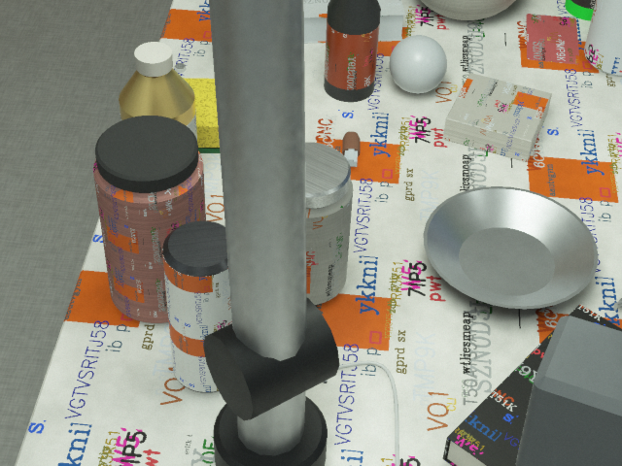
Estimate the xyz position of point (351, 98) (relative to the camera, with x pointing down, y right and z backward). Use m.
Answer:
(-0.131, 0.039, -1.093)

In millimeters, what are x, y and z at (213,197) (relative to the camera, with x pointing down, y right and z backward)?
(-31, -86, -991)

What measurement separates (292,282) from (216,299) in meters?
0.12

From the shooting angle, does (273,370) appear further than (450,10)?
No

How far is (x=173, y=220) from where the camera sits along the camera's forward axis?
806mm

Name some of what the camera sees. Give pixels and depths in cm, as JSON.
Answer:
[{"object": "plug", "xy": [351, 148], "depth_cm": 102.6}, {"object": "ball", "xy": [418, 64], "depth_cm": 106.8}]

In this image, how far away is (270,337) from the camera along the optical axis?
674 millimetres

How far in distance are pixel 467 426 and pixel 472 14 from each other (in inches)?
20.85

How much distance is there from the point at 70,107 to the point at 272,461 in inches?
58.65

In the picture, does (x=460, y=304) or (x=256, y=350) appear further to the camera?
(x=460, y=304)

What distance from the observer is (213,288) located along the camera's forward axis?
75.4cm

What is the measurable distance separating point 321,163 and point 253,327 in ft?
0.68

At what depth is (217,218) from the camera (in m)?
0.97

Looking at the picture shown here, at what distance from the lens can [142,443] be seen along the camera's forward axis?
0.80 metres

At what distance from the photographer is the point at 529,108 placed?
1.05m

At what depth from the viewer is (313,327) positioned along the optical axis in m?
0.70

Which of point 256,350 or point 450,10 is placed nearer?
point 256,350

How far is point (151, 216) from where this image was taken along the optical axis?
79.5cm
